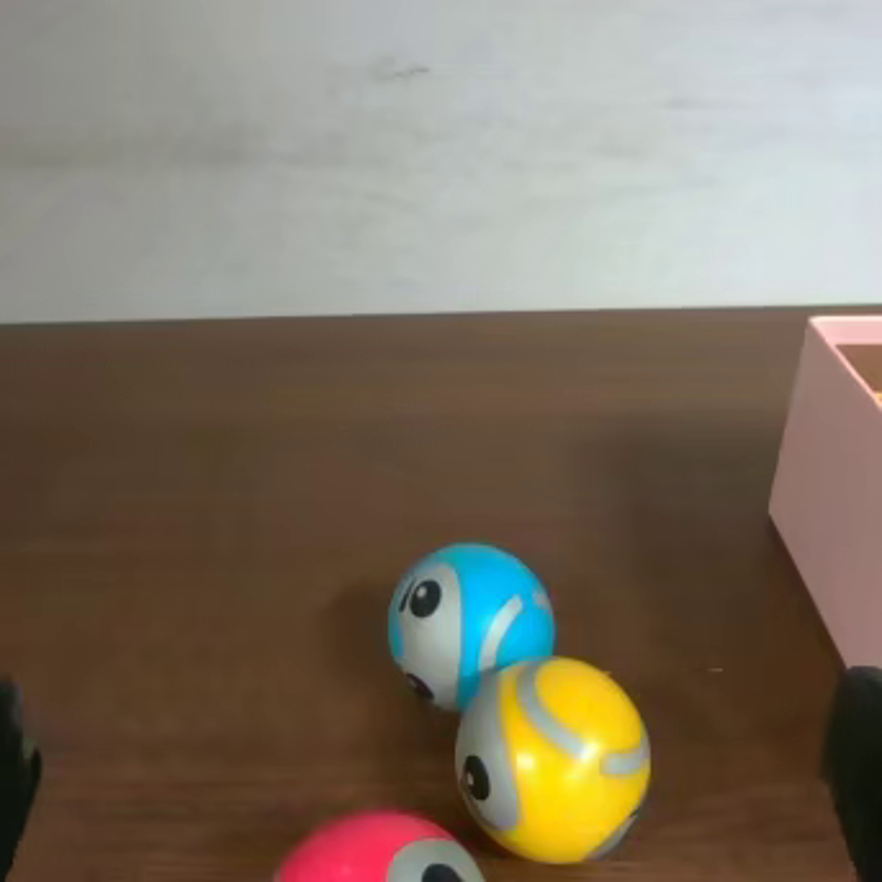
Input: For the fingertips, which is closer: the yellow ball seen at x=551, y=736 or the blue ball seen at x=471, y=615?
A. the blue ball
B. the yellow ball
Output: B
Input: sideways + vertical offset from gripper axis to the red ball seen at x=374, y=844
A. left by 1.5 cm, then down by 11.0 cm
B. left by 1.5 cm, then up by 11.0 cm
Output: A
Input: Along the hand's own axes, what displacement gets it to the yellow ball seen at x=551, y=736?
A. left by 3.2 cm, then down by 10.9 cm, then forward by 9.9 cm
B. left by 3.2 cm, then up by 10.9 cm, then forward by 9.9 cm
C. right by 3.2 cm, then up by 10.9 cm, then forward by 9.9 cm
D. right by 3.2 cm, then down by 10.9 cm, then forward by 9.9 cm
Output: D
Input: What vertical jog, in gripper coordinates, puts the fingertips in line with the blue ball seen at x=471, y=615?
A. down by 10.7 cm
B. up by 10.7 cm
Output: A
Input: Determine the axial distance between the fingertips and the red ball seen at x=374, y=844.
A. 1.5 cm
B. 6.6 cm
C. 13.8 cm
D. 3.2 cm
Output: B
